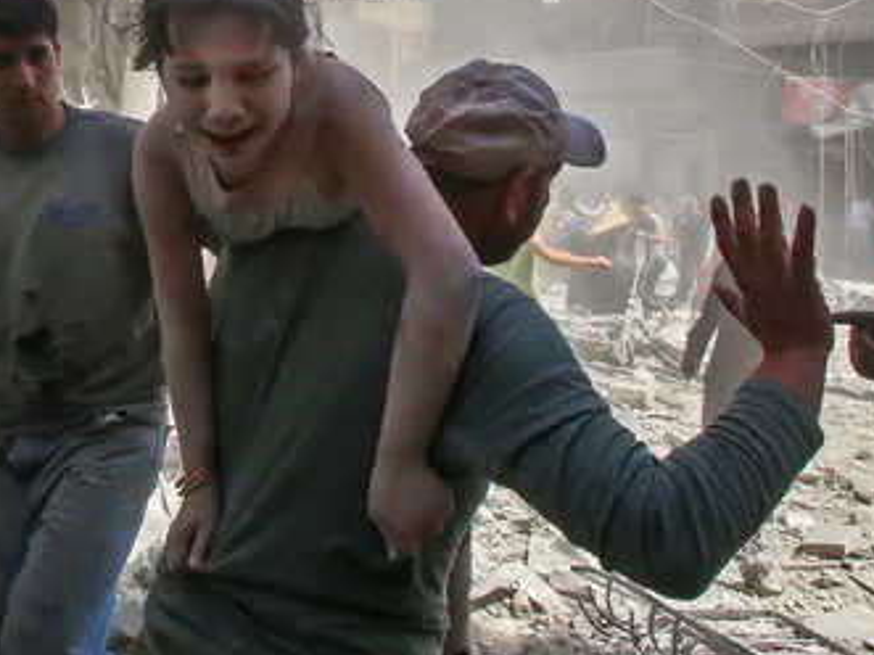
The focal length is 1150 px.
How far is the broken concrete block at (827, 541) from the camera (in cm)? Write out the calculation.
Opposite edges: (799, 543), (864, 542)
Physical span ~ 35.0 cm
Apparent span = sqrt((864 - 799)**2 + (543 - 542)**2) = 65 px
Depth = focal length * physical span / apparent span = 1150 * 35.0 / 65 = 619.2 cm
